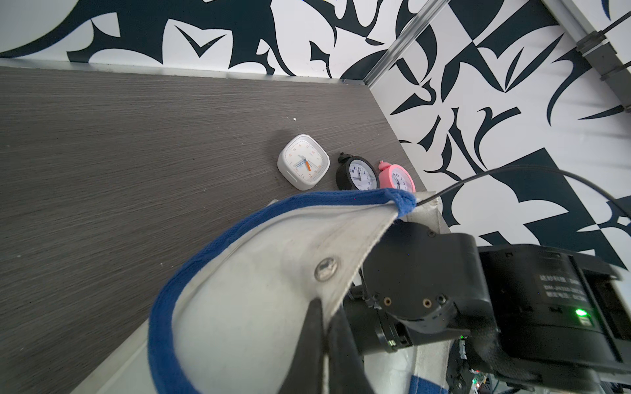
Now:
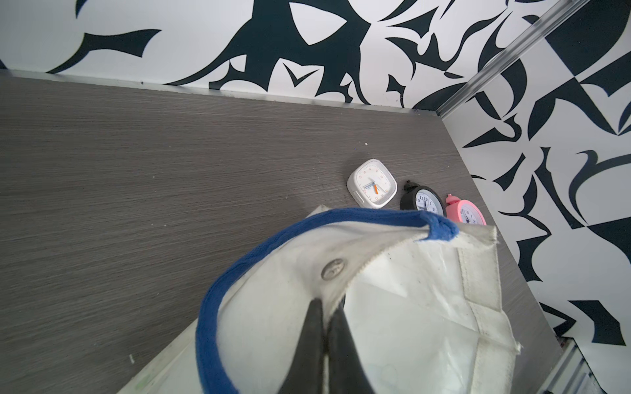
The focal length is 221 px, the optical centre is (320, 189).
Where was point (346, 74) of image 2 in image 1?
[261, 40]
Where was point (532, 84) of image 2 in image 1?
[441, 50]
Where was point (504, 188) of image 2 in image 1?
[426, 149]
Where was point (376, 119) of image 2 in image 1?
[303, 91]
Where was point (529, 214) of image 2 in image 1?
[447, 169]
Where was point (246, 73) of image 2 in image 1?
[125, 39]
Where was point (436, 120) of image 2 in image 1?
[364, 90]
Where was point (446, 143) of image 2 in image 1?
[374, 112]
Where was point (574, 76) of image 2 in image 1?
[472, 40]
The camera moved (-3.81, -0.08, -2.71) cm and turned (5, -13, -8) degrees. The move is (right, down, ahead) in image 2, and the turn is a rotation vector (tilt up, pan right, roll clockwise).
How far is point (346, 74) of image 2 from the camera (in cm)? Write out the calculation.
Match in image 1: (261, 40)
Lens distortion: small, but non-square pixels can throw off triangulation
Estimated depth ≈ 54.1 cm
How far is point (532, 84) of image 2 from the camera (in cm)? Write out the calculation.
Match in image 1: (441, 50)
Lens distortion: small, but non-square pixels can throw off triangulation
Estimated depth ≈ 61.6 cm
